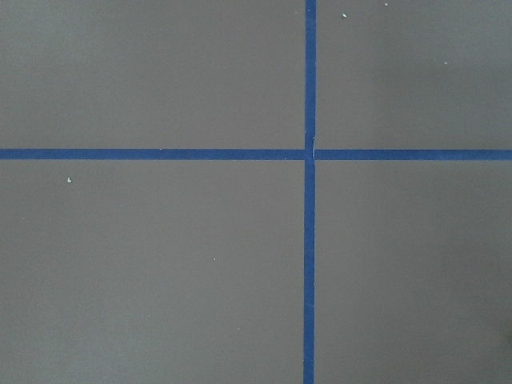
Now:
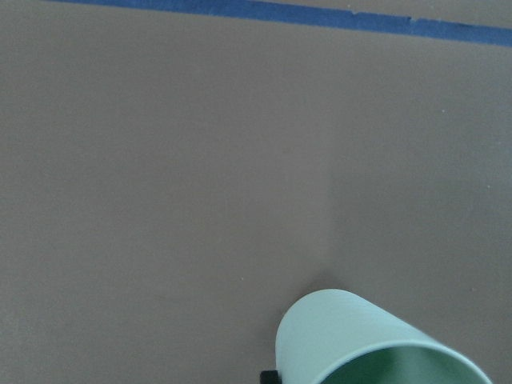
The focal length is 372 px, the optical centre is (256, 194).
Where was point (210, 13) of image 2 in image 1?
[482, 157]
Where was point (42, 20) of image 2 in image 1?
[391, 169]
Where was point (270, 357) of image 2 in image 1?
out of view
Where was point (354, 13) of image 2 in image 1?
out of view
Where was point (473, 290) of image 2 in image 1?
out of view
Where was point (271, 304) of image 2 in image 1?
out of view
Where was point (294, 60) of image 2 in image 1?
out of view
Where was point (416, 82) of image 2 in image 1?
out of view
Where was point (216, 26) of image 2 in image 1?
[485, 164]
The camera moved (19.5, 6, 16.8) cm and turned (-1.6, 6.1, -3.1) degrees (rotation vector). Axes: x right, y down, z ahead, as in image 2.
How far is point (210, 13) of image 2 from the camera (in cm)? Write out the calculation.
Match in image 1: (482, 157)
Lens distortion: small
Corrected for the turn = (482, 157) rotated by (1.6, -6.1, 3.1) degrees = (433, 159)
Disparity in x = 433 - 210 = 223 px
Pixels from centre = 433 - 256 = 177 px
Depth = (focal length * move right - pixels from centre * move ahead) / disparity = (372 * 19.5 - 177 * 16.8) / 223 = (7254 - 2973.6) / 223 = 4280.4 / 223 = 19.2 cm
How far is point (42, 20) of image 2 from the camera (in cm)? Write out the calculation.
Match in image 1: (391, 169)
Lens distortion: small
Corrected for the turn = (391, 169) rotated by (1.6, -6.1, 3.1) degrees = (349, 166)
Disparity in x = 349 - 42 = 307 px
Pixels from centre = 349 - 256 = 93 px
Depth = (focal length * move right - pixels from centre * move ahead) / disparity = (372 * 19.5 - 93 * 16.8) / 307 = (7254 - 1562.4) / 307 = 5691.6 / 307 = 18.5 cm
